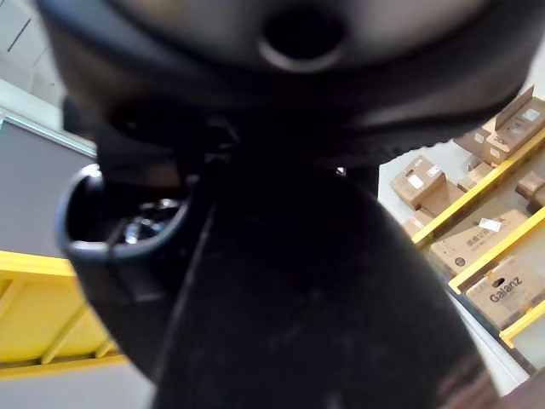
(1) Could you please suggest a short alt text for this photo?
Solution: A dark mechanical device seen up close, with shelves and other objects in the background.
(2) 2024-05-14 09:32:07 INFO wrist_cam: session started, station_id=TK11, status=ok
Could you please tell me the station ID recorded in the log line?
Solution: TK11
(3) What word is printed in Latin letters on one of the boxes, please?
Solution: Galanz
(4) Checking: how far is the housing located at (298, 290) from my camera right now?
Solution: 4.9 cm
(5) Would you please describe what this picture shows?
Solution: A large black piece of equipment fills the middle of a tilted view, with brown cardboard boxes on yellow-edged shelves to the right and a yellow structure at the lower left.
